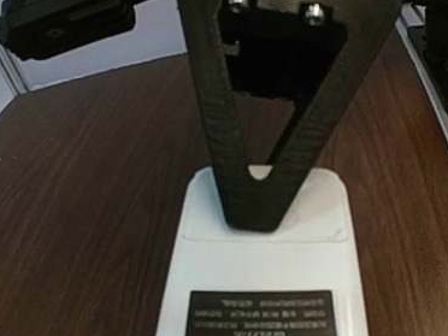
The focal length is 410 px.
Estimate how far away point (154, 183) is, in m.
0.383
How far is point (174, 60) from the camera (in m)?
0.603
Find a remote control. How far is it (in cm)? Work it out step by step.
Position in the image: (264, 259)
Endpoints: (161, 306), (364, 306)
Size in pixels = 364 − 161 = 203 px
Actual size ≈ 5.2 cm
Depth = focal length × actual size / size in pixels = 410 × 5.2 / 203 = 10.5 cm
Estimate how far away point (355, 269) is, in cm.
10.6
